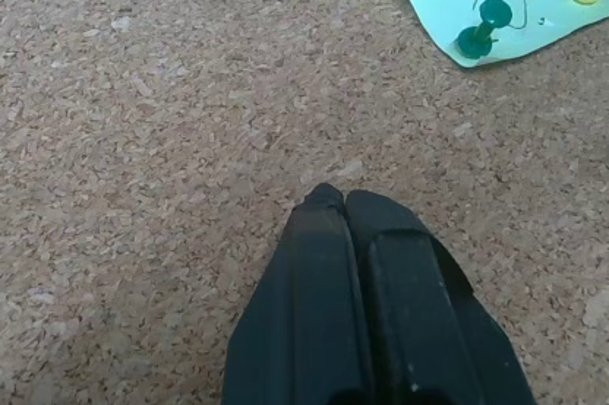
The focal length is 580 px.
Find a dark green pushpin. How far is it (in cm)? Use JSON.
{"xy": [475, 41], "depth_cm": 12.4}
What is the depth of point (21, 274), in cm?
9.6
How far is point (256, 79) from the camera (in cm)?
12.1
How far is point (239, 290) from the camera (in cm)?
9.7
